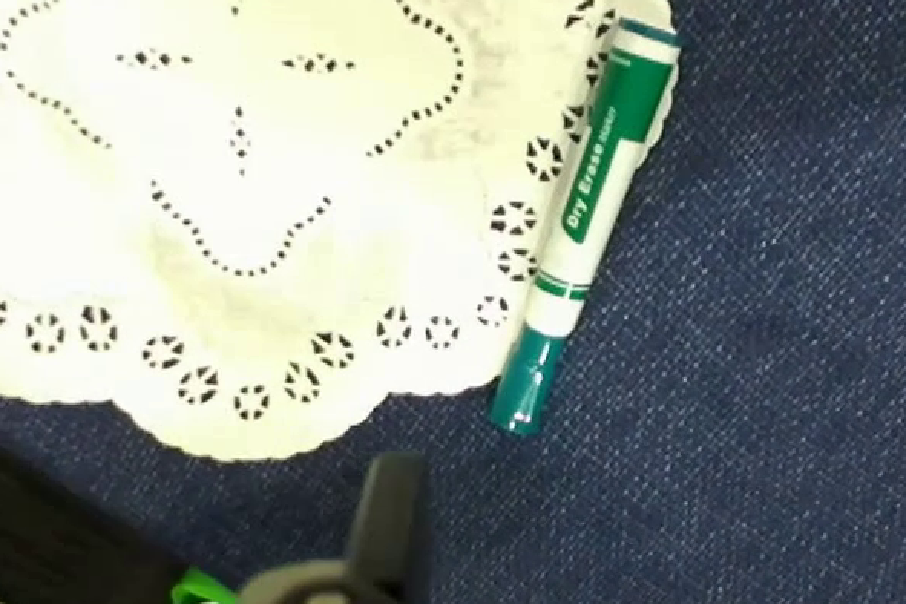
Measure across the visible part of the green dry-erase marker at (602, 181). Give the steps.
Physical span ~ 13.0 cm
Edges: (523, 434), (652, 24)
Span in pixels = sqrt((652 - 523)**2 + (434 - 24)**2) = 430 px
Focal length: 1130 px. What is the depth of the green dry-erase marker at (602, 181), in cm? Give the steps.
Distance from the camera = focal length * physical span / span in pixels = 1130 * 13.0 / 430 = 34.2 cm
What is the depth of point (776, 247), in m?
0.36
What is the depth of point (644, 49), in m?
0.32
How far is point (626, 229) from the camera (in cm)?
35.4
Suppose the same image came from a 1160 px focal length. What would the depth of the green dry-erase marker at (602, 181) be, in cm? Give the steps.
Distance from the camera = focal length * physical span / span in pixels = 1160 * 13.0 / 430 = 35.1 cm
